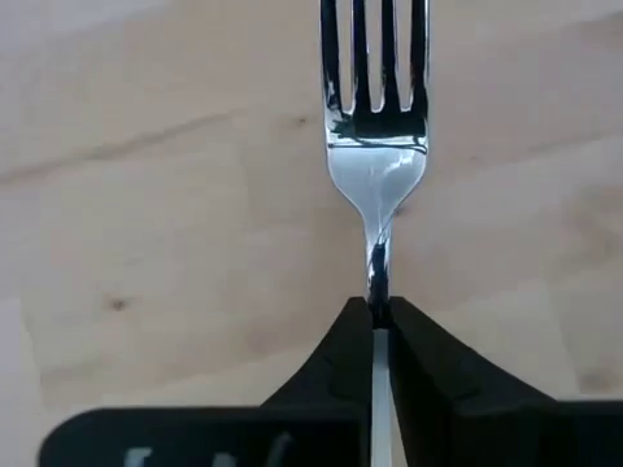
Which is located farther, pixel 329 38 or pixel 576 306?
pixel 576 306

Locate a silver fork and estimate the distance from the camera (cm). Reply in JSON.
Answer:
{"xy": [373, 144], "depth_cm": 10.1}

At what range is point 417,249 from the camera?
15.0 centimetres

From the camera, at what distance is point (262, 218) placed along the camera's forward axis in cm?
15.3

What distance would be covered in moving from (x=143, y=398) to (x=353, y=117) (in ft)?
0.408

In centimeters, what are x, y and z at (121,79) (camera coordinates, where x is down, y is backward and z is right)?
(-5.6, -15.8, -7.0)

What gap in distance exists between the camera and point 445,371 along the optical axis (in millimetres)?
65

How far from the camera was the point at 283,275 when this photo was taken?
0.152m

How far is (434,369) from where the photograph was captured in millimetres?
66

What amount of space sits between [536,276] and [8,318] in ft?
0.632

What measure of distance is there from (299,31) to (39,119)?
10.1 cm

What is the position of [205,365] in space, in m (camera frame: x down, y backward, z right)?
(0.048, -0.153, -0.038)

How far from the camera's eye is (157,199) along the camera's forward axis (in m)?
0.156

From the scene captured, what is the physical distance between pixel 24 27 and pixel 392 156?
0.150 m

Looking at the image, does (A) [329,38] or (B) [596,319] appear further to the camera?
(B) [596,319]

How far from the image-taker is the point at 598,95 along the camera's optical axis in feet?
0.485

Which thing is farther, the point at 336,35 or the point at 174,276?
the point at 174,276

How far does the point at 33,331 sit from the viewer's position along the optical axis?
15.7 cm
